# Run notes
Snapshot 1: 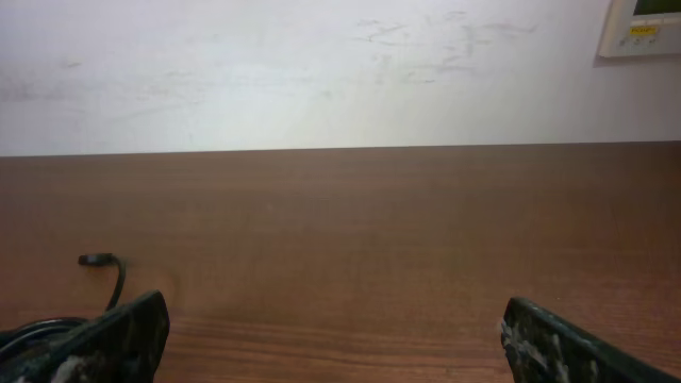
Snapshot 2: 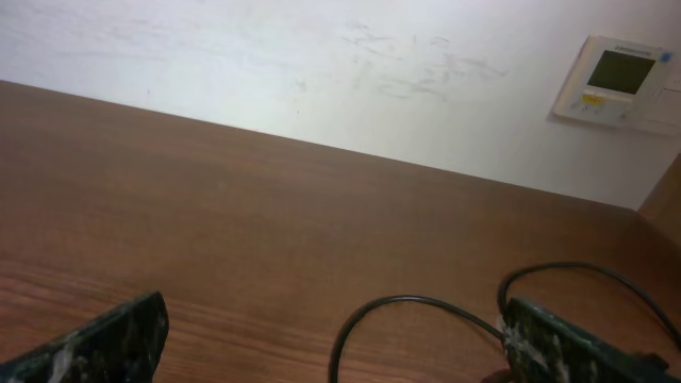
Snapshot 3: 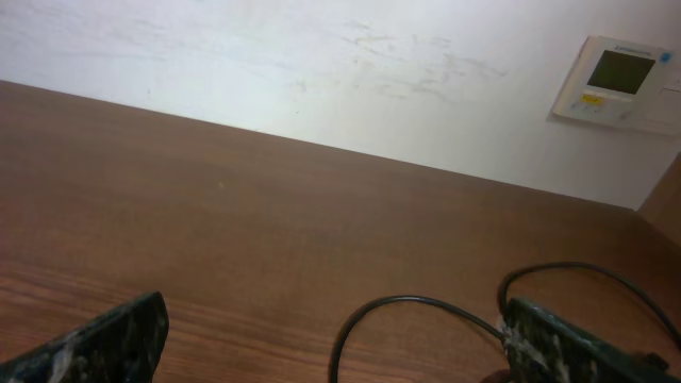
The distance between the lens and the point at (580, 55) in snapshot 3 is 52.0 centimeters.
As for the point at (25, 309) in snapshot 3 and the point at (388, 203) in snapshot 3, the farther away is the point at (388, 203) in snapshot 3.
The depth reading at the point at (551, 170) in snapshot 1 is 50.6 centimeters.
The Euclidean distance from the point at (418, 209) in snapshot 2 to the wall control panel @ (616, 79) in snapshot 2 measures 37.1 centimeters.
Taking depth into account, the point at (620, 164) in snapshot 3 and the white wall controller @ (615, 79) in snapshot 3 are 16.5 centimeters apart.
